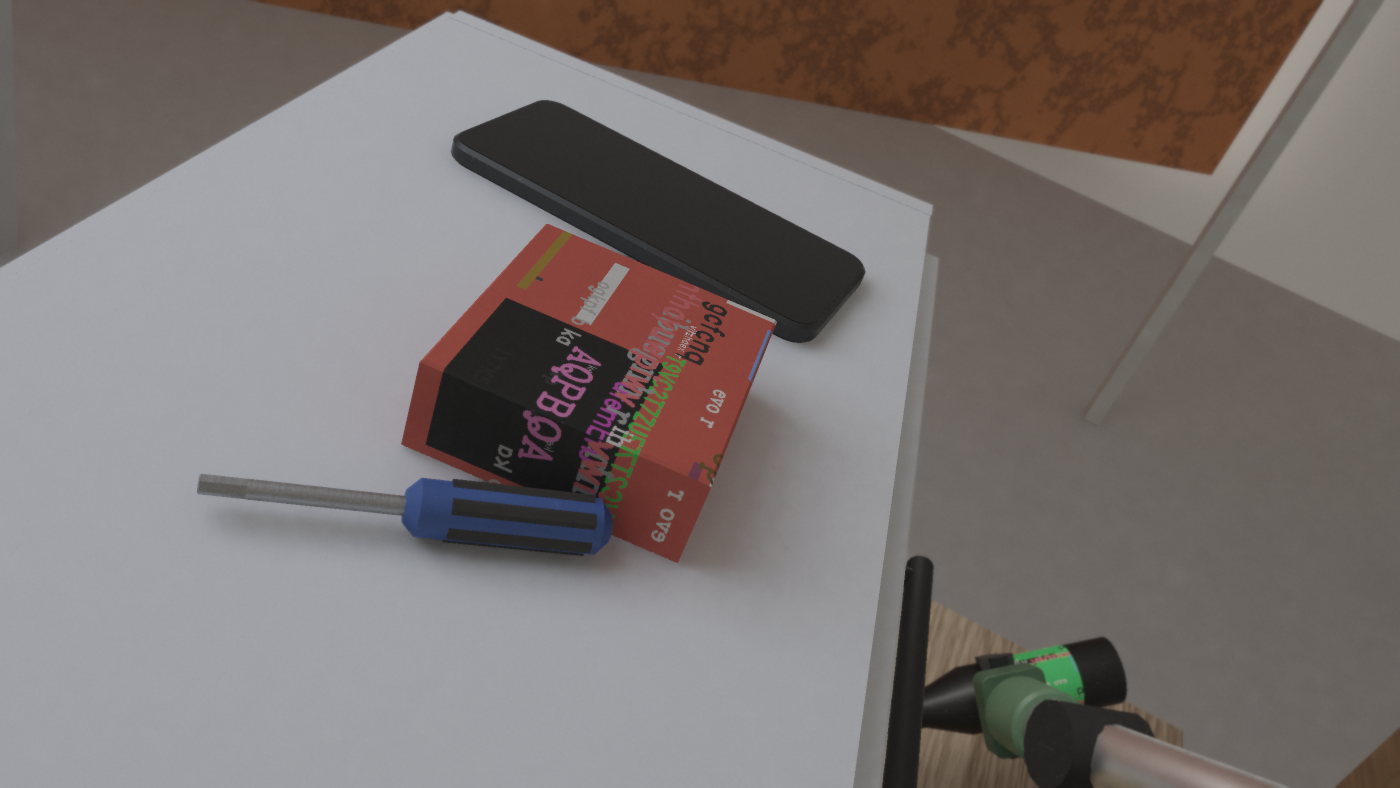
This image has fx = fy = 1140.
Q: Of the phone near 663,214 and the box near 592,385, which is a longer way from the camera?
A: The phone, it's more distant.
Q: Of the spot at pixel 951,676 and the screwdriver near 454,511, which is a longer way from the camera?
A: The spot at pixel 951,676, it's more distant.
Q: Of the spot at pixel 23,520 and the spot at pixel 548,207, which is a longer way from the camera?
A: The spot at pixel 548,207, it's more distant.
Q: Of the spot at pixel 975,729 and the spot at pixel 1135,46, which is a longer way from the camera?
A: The spot at pixel 1135,46, it's more distant.
